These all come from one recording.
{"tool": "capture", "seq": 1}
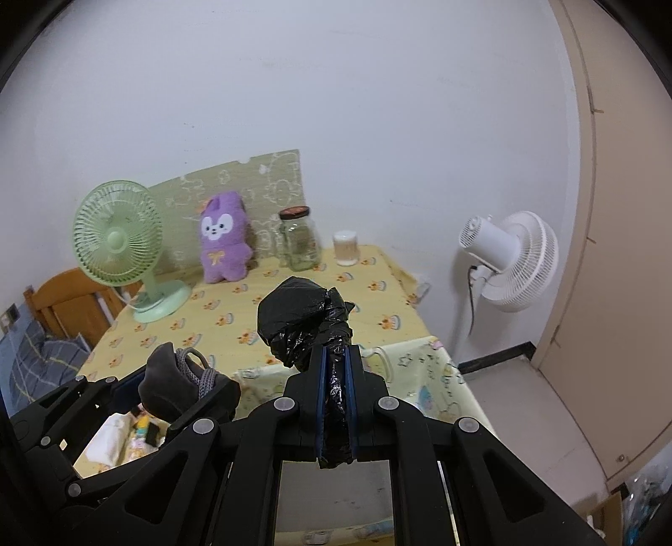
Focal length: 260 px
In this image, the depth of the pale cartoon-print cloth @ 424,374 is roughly 23.9 cm.
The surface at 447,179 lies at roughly 63.4 cm from the camera.
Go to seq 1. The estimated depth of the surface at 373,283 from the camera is 51.7 cm.
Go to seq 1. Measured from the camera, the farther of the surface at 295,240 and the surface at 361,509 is the surface at 295,240.
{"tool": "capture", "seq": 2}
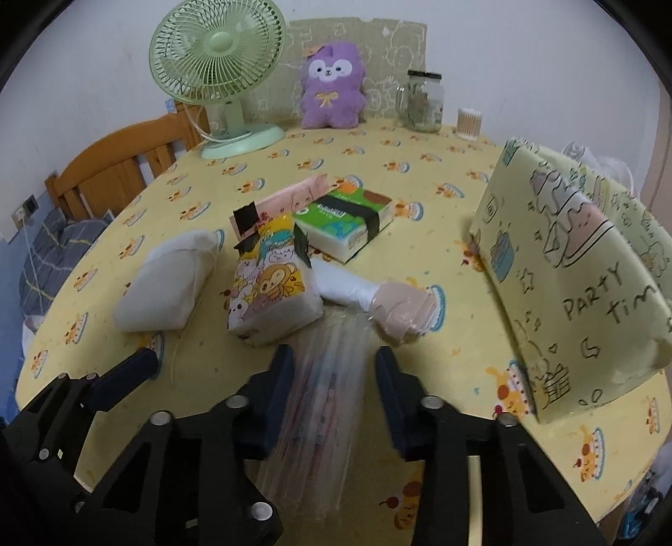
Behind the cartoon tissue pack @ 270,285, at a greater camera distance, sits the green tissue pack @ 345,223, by 5.3 cm.
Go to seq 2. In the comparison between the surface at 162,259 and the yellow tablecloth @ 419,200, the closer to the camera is the surface at 162,259.
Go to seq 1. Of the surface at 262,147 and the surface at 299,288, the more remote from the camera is the surface at 262,147.
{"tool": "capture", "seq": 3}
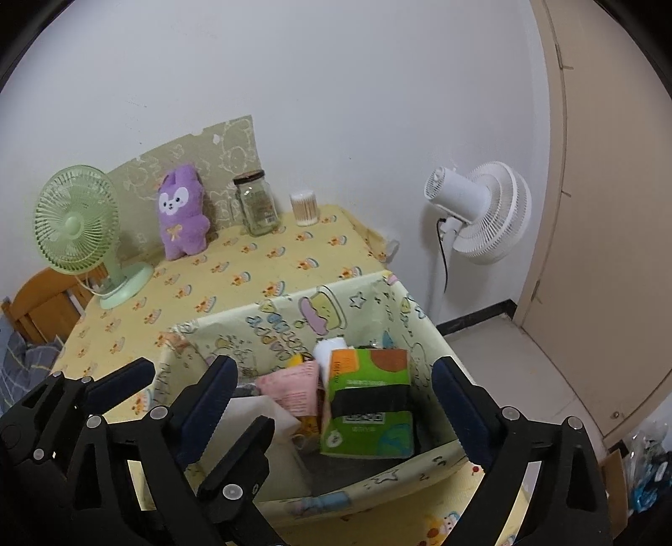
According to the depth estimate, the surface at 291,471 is 13.8 cm from the camera.
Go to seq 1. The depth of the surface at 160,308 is 49.9 cm.
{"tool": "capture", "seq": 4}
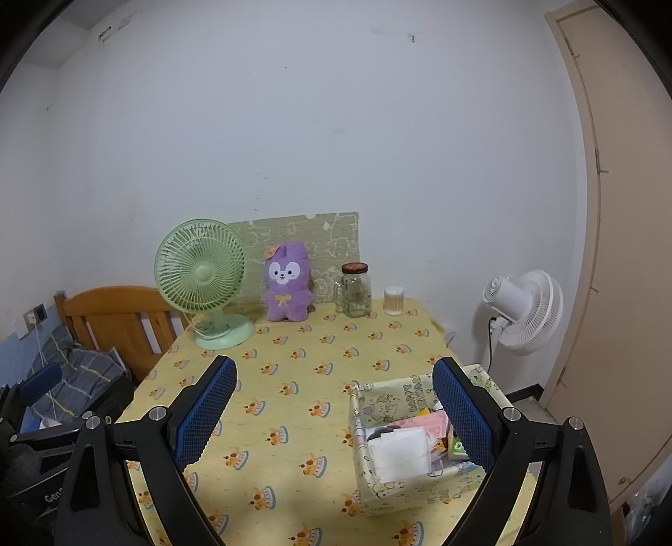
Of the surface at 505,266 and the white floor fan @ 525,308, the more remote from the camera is the surface at 505,266.
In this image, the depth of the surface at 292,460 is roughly 30.7 cm.
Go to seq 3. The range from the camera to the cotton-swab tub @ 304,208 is 54.6 cm.
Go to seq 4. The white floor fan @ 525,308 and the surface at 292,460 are 75.3 cm apart.
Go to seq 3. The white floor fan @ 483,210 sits 54.1 cm from the camera.
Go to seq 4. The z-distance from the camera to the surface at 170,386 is 44.5 cm.
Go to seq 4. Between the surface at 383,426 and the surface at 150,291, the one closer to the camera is the surface at 383,426.
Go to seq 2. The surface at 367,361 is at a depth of 13.3 cm.
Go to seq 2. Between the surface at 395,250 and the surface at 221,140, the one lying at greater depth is the surface at 221,140.
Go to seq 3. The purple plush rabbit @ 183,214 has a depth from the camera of 50.0 cm.
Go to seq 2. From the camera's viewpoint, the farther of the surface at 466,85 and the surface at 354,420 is the surface at 466,85.
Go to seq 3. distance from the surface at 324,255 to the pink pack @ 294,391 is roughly 30.3 cm
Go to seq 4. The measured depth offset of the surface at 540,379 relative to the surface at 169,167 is 38.5 cm.
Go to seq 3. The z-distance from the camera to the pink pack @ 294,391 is 17.1 cm.
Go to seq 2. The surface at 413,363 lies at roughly 13.3 cm from the camera.
